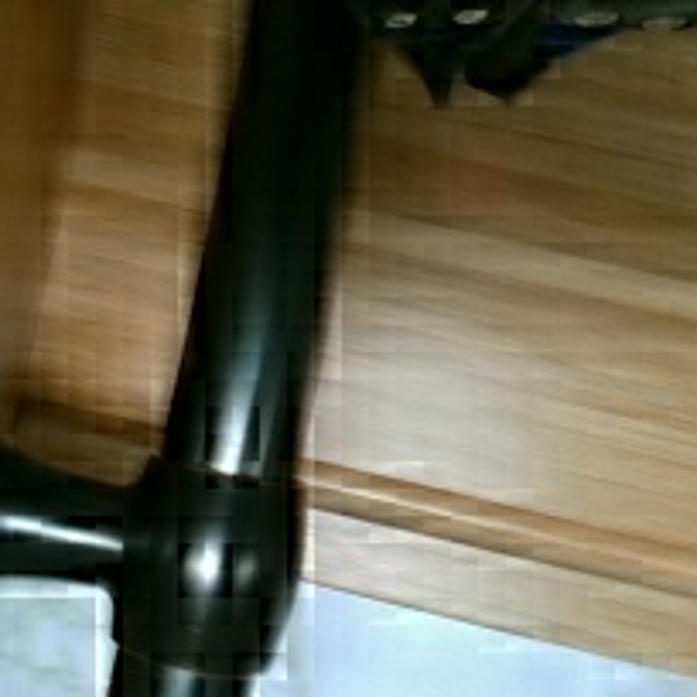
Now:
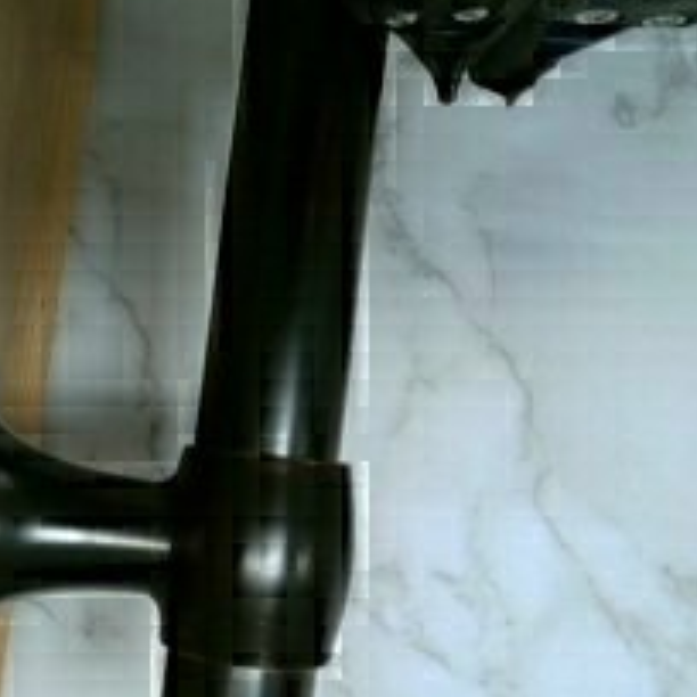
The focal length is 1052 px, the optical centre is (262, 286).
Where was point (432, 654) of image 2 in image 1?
out of view
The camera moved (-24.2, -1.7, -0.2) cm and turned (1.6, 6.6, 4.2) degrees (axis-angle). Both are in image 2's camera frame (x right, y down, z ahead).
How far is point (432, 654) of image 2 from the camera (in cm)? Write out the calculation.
In image 1: out of view, so can't triangulate
Depth by eye ≈ 22.8 cm
